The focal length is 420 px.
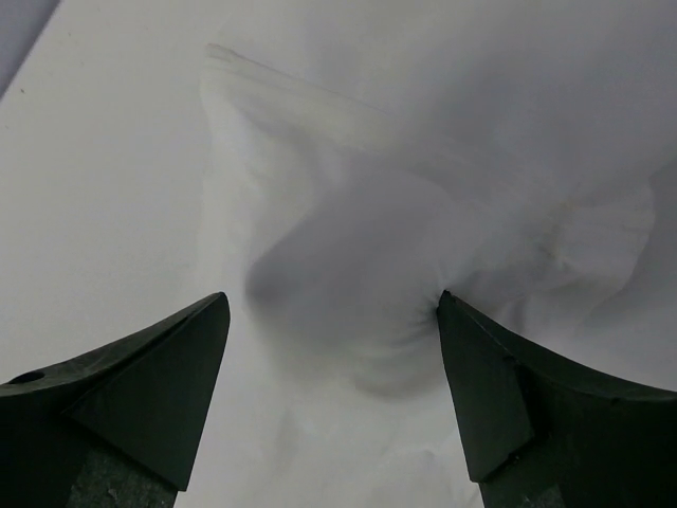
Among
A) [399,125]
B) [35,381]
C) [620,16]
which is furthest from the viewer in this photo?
[399,125]

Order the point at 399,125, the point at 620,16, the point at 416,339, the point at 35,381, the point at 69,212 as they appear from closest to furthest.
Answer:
1. the point at 35,381
2. the point at 620,16
3. the point at 399,125
4. the point at 416,339
5. the point at 69,212

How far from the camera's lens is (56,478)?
0.065 m

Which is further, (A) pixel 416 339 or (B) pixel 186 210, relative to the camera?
(B) pixel 186 210

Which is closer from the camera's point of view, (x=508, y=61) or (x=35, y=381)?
(x=35, y=381)

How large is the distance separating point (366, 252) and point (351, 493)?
0.428ft

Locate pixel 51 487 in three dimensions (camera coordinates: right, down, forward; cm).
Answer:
(-4.7, 3.7, 6.5)

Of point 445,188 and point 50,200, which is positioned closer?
point 445,188

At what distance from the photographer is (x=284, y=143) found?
0.497 ft

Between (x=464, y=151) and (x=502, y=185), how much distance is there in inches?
0.64

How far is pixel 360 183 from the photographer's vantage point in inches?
5.79

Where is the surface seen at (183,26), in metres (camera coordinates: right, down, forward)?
(-0.060, -0.083, 0.152)

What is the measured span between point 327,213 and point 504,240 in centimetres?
6.2

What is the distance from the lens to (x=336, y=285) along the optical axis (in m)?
0.162

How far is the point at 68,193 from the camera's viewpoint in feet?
0.662

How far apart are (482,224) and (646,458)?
95mm

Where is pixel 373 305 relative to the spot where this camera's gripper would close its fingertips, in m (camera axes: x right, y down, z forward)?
(0.016, 0.002, 0.009)

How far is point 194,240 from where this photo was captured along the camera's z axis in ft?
0.605

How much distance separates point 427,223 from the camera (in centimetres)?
14.4

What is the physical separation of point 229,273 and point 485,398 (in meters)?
0.120

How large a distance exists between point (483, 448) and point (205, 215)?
0.448 ft

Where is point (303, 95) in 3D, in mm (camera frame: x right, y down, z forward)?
(-15, -54, 144)

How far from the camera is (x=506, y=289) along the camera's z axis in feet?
0.459

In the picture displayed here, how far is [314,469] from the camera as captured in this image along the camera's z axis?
8.16 inches

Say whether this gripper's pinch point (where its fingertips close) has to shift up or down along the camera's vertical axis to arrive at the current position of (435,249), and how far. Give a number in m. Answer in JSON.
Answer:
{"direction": "up", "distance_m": 0.019}

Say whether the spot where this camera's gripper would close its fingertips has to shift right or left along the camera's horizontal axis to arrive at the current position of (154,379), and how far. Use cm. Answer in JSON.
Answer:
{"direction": "left", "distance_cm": 3.8}

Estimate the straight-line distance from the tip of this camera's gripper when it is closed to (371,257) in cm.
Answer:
2.3
